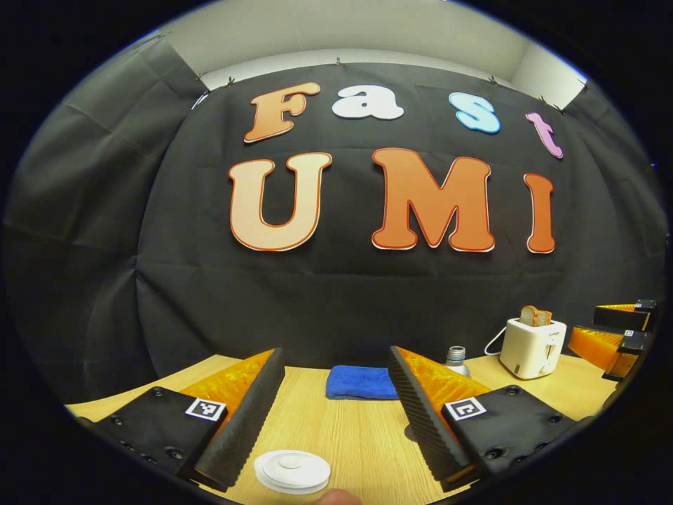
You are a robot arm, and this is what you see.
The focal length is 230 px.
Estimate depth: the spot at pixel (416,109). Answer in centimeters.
I'd estimate 57.1 centimeters.
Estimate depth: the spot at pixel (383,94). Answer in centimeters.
I'd estimate 58.7 centimeters.
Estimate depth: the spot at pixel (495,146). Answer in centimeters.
I'd estimate 53.7 centimeters.
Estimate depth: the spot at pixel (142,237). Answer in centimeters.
I'd estimate 53.2 centimeters.
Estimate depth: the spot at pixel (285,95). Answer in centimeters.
I'd estimate 64.3 centimeters.
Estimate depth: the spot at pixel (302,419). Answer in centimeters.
I'd estimate 31.5 centimeters.
